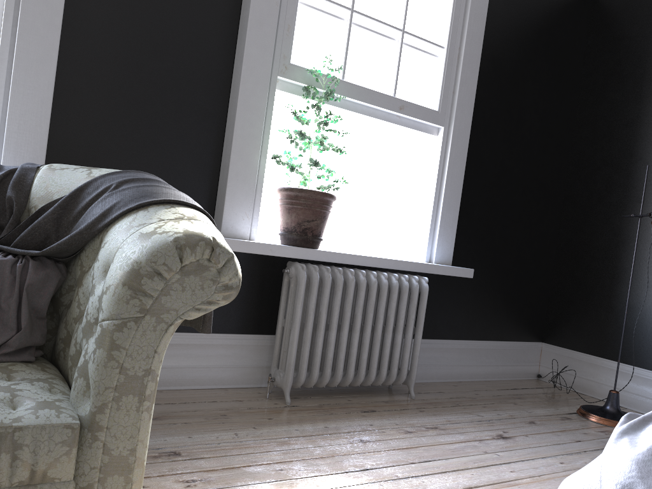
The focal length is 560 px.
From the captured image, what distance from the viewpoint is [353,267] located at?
3905mm

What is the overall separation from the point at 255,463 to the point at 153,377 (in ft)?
3.35

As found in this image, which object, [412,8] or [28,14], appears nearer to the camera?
[28,14]

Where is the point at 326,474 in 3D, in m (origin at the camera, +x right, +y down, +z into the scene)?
(0.00, 0.92, 2.37)

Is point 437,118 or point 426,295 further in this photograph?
point 437,118

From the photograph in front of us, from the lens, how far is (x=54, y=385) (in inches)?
65.7

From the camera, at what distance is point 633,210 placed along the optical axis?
4.52 m

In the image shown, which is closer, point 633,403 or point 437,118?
point 437,118

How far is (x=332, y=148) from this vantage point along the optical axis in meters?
3.33

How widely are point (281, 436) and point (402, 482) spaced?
2.13 feet

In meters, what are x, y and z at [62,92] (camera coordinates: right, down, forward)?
(-1.33, -0.83, 2.85)

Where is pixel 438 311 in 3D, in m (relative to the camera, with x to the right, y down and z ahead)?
(0.87, 0.43, 4.37)

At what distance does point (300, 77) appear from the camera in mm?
3429

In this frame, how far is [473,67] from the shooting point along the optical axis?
13.6ft

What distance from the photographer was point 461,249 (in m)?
4.45

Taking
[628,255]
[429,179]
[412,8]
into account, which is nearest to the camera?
[412,8]

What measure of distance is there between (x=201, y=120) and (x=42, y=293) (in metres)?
1.65

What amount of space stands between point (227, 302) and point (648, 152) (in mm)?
4116

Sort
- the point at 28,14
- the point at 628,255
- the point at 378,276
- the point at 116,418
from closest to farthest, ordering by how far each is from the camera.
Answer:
1. the point at 116,418
2. the point at 28,14
3. the point at 378,276
4. the point at 628,255

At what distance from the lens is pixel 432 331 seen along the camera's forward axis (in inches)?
172

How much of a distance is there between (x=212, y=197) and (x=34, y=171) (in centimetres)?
124

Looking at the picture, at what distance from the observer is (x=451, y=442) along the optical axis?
3.00m

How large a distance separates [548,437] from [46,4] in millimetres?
3518
